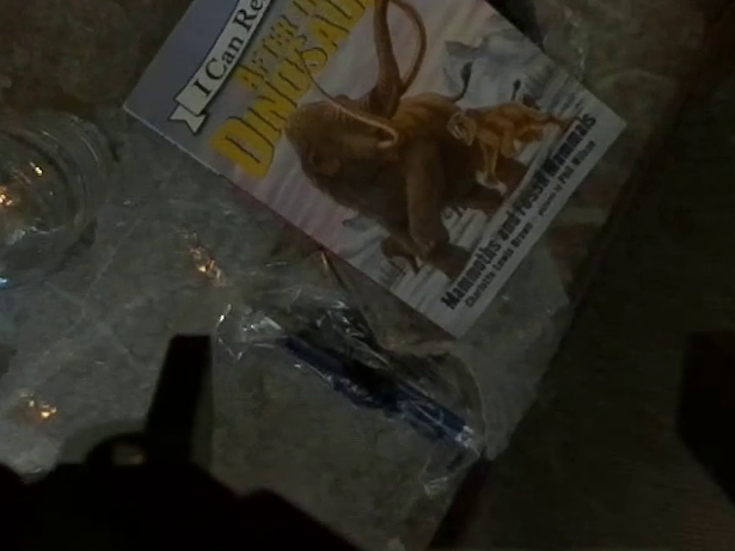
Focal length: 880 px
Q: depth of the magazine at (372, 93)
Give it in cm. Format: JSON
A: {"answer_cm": 45.3}
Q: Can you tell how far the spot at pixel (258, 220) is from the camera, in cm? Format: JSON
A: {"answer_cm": 47.1}
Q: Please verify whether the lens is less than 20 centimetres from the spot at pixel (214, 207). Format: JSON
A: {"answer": false}
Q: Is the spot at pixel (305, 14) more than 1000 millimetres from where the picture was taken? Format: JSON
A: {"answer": false}
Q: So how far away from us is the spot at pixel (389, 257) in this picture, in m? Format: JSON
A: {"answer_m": 0.487}
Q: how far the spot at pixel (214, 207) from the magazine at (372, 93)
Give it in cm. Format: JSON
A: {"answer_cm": 10.2}
